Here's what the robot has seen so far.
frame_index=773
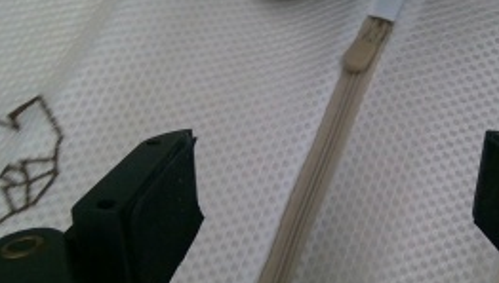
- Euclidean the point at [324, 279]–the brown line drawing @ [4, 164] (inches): 5.1
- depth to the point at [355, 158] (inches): 6.6
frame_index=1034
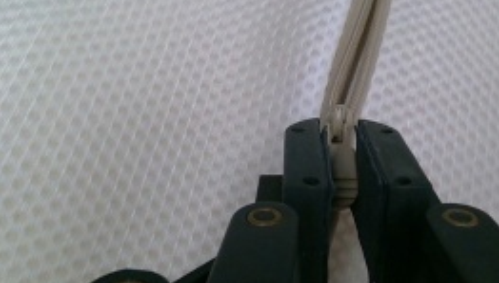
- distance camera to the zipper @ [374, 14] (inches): 5.3
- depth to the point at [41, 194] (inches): 4.7
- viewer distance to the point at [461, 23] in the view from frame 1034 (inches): 5.3
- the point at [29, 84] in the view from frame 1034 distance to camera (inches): 5.0
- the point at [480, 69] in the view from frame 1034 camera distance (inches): 5.1
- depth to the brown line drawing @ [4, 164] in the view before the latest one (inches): 6.8
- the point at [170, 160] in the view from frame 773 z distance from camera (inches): 3.6
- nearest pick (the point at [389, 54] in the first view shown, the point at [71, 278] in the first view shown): point at [71, 278] in the first view shown
